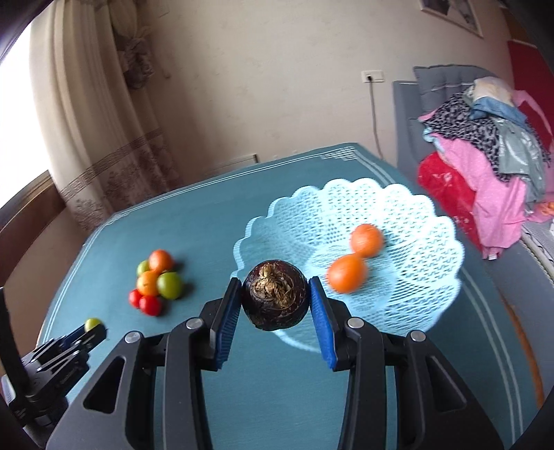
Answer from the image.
the spot at pixel <429, 103> depth from viewpoint (cm):
102.4
the dark purple mangosteen @ <275, 299> z distance from camera (cm):
10.3
range delta the spot at pixel <180, 300> minus the light blue lattice basket @ <415, 215> (cm):
4.4
